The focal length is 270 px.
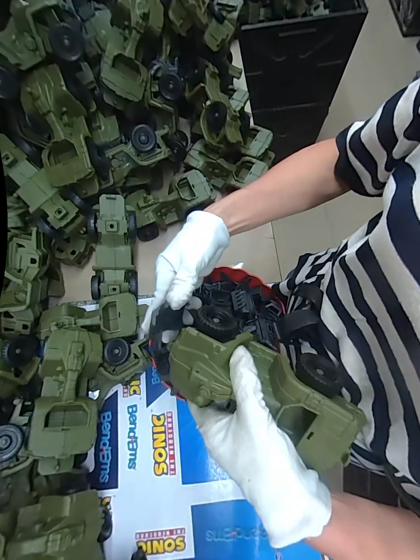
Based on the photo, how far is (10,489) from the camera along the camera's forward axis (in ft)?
1.23

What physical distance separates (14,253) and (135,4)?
0.46 metres

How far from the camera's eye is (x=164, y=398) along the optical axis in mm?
500

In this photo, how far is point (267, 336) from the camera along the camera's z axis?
0.47 meters

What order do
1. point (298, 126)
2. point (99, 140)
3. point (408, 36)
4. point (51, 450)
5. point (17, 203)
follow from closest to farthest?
point (51, 450)
point (17, 203)
point (99, 140)
point (298, 126)
point (408, 36)

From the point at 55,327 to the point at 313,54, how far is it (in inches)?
44.56

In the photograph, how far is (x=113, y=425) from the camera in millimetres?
490

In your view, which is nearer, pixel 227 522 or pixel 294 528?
pixel 294 528

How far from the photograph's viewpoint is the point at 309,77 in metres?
1.01

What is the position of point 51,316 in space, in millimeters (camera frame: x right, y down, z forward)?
(-276, 64, 478)

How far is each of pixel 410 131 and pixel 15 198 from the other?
53.6cm

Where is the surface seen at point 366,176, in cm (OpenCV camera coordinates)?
(18.1, -11.9, 31.8)

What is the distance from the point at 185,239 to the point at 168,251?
0.98 inches

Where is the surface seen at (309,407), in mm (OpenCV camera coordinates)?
(83, 107, 230)

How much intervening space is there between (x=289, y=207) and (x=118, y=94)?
391 mm

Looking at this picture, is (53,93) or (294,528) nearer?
(294,528)

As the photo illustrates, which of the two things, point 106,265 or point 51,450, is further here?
point 106,265

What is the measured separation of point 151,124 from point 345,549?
0.74 meters

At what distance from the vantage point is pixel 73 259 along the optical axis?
523mm

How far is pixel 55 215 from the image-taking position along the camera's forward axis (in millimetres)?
445

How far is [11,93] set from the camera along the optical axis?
41.0 cm

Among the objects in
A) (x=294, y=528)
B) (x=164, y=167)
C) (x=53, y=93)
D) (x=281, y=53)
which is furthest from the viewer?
(x=281, y=53)

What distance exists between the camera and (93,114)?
51.7 centimetres
